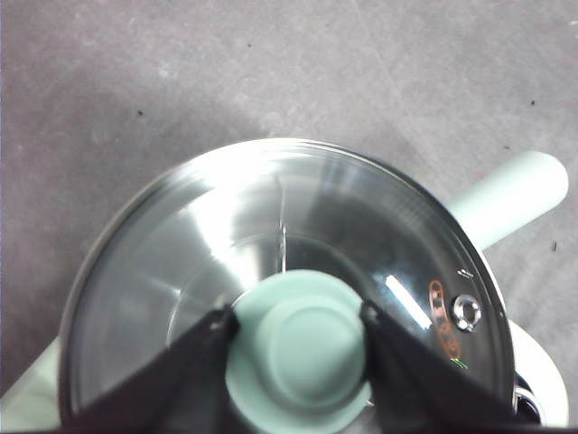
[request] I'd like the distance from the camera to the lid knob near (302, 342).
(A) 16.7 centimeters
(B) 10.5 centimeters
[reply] B
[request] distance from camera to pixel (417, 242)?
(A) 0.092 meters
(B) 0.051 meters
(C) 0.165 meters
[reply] C
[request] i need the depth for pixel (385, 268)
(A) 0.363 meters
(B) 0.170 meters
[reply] B
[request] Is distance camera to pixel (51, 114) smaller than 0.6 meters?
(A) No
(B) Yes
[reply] B
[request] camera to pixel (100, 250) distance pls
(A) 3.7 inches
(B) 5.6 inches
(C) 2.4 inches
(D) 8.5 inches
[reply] B
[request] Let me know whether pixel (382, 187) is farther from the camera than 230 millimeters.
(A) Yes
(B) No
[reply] B
